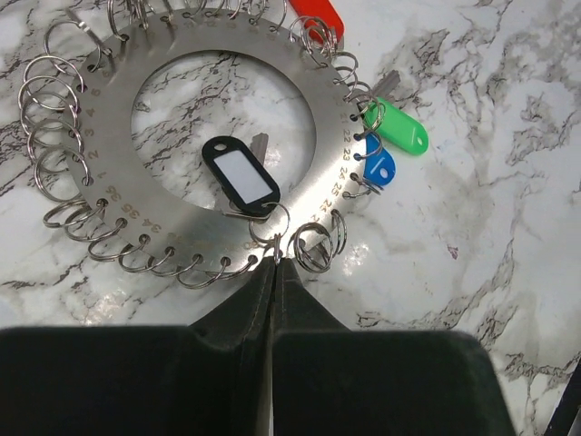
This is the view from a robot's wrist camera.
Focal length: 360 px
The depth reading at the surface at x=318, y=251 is 18 centimeters.
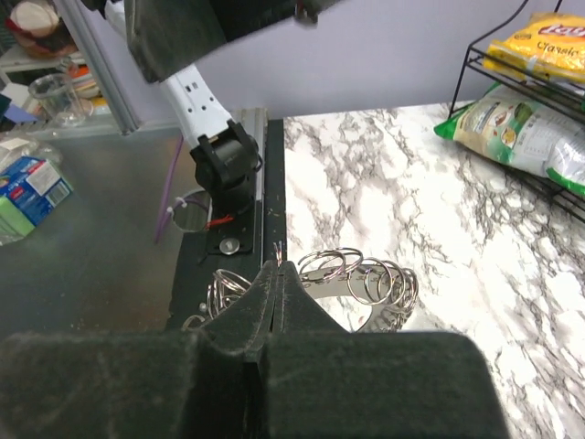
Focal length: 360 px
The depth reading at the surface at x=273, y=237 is 55 centimeters.
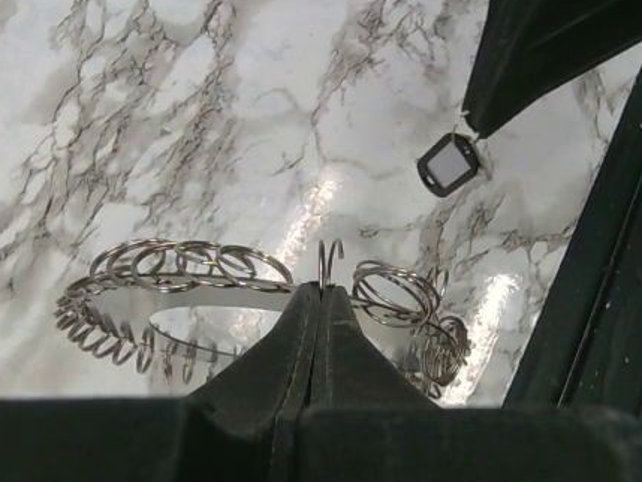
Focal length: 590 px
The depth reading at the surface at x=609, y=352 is 37 centimeters.
